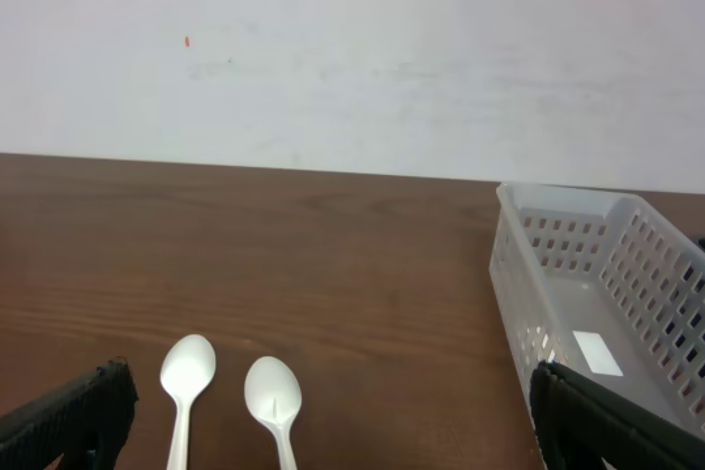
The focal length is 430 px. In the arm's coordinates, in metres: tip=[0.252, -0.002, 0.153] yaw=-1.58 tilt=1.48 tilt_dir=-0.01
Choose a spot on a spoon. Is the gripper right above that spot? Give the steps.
Spoon: at (270, 385)
Going straight down, the gripper lands: below the picture
Offset right in the picture ≈ -0.031 m
Offset up in the picture ≈ 0.131 m
Picture right, in the arm's axes = (cos(yaw), sin(yaw)) = (cos(-1.58), sin(-1.58)) = (-0.009, -1.000)
Picture up, in the arm's axes = (-sin(yaw), cos(yaw)) = (1.000, -0.009)
Move = offset right × picture right + offset up × picture up = -0.031 × (-0.009, -1.000) + 0.131 × (1.000, -0.009) = (0.131, 0.030) m
Goal = tip + move = (0.252, -0.002) + (0.131, 0.030) = (0.383, 0.028) m
Length of the move = √(0.131² + 0.030²) = 0.134 m
Lined up (within 0.02 m)? 0.134 ≥ 0.02, so no
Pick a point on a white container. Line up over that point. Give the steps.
White container: at (599, 272)
Going straight down, the gripper lands: below the picture
Offset right in the picture ≈ 0.259 m
Offset up in the picture ≈ 0.254 m
Picture right, in the arm's axes = (cos(yaw), sin(yaw)) = (cos(-1.58), sin(-1.58)) = (-0.009, -1.000)
Picture up, in the arm's axes = (-sin(yaw), cos(yaw)) = (1.000, -0.009)
Move = offset right × picture right + offset up × picture up = 0.259 × (-0.009, -1.000) + 0.254 × (1.000, -0.009) = (0.252, -0.261) m
Goal = tip + move = (0.252, -0.002) + (0.252, -0.261) = (0.504, -0.263) m
Length of the move = √(0.252² + (-0.261)²) = 0.363 m
Already lined up (within 0.02 m)? 0.363 ≥ 0.02, so no
